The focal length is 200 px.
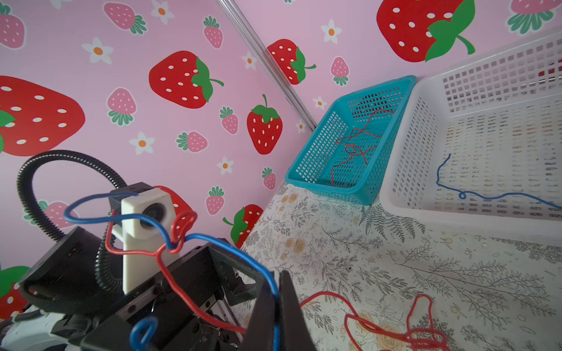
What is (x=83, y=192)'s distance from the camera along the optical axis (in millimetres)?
521

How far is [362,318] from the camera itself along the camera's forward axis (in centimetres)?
33.6

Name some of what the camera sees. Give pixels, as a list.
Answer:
- dark blue wire [486,197]
- teal mesh basket [313,152]

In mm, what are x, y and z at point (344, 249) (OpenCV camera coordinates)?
(149, 163, 439)

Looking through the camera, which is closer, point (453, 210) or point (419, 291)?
point (419, 291)

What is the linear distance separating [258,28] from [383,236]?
2.469 ft

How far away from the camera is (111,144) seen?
54.8cm

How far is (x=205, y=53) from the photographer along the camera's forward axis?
67.3cm

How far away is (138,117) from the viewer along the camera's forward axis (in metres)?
0.578

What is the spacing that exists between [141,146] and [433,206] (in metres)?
0.740

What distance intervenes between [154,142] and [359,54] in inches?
26.19

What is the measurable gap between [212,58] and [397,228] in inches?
28.68

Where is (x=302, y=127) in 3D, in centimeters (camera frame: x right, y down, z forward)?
(11.6, -19.3, 92.3)

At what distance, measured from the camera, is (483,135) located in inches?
15.21

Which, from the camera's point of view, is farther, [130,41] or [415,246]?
[130,41]

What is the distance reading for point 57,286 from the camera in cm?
17.8

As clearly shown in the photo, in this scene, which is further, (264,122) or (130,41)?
(264,122)

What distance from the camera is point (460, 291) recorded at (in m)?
0.282
